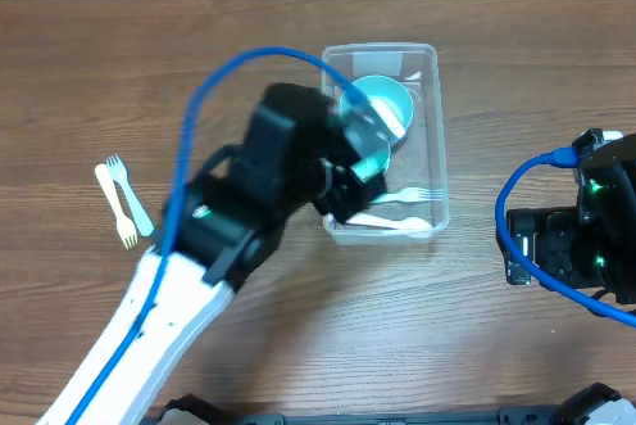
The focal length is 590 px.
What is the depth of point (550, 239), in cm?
48.3
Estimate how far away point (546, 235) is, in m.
0.482
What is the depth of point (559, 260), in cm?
48.7
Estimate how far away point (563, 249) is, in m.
0.486
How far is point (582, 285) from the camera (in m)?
0.493
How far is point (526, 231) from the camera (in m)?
0.500
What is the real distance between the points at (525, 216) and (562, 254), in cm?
4.4
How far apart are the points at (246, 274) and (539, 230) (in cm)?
24.4
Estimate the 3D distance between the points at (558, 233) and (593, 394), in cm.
32.3
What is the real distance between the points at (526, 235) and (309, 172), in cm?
20.4
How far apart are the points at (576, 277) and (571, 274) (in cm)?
0.6
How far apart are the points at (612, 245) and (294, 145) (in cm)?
25.9
